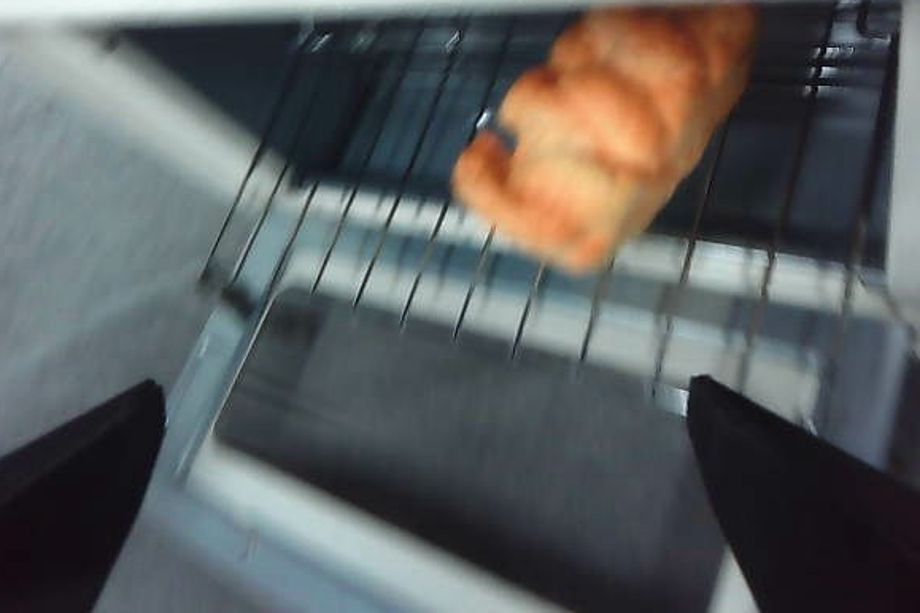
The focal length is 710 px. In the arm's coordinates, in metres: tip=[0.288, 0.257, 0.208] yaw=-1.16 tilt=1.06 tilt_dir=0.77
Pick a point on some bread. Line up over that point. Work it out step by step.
Bread: at (610, 121)
Spot straight below the gripper: (698, 562)
Offset right in the image ≈ 0.027 m, ignoring height (the point only appears left of the landing spot because of the viewpoint)
Offset up in the image ≈ 0.092 m
Image right, in the arm's axes = (cos(yaw), sin(yaw)) = (cos(-1.16), sin(-1.16)) = (0.399, -0.917)
Image up, in the arm's axes = (-sin(yaw), cos(yaw)) = (0.917, 0.399)
Move = offset right × image right + offset up × image up = 0.027 × (0.399, -0.917) + 0.092 × (0.917, 0.399) = (0.095, 0.012) m
Goal = tip + move = (0.288, 0.257) + (0.095, 0.012) = (0.383, 0.269) m
Distance to move = √(0.095² + 0.012²) = 0.096 m
Already lined up (within 0.02 m)? 0.096 ≥ 0.02, so no
